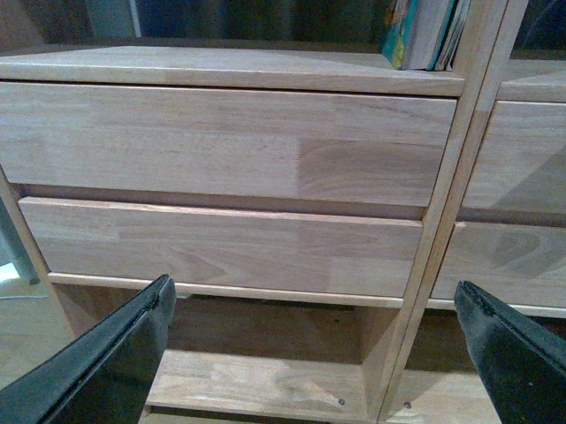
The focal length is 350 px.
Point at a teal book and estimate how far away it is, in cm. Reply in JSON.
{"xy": [416, 36], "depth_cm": 37.0}
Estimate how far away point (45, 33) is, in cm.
51.9
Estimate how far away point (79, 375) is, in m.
0.06
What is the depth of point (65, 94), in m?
0.39
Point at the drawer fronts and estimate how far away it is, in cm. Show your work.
Position in the image: (220, 142)
Opposite edges: (223, 197), (227, 91)
Size in pixels = √((227 - 223)² + (197 - 91)²) = 106 px
Physical size ≈ 12.9 cm
Depth = focal length × physical size / size in pixels = 350 × 12.9 / 106 = 42.6 cm
